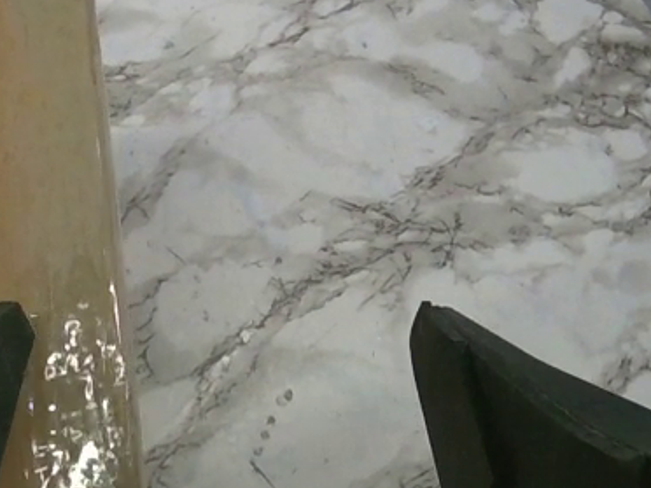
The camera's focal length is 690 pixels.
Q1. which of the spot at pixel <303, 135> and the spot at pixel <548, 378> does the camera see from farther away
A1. The spot at pixel <303, 135>.

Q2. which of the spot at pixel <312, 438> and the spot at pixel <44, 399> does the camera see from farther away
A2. The spot at pixel <312, 438>.

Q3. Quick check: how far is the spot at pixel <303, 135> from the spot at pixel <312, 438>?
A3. ~17.2cm.

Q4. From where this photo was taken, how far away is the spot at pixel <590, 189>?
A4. ~45.2cm.

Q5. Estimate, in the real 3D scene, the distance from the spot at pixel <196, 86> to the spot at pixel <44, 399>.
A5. ~27.9cm.

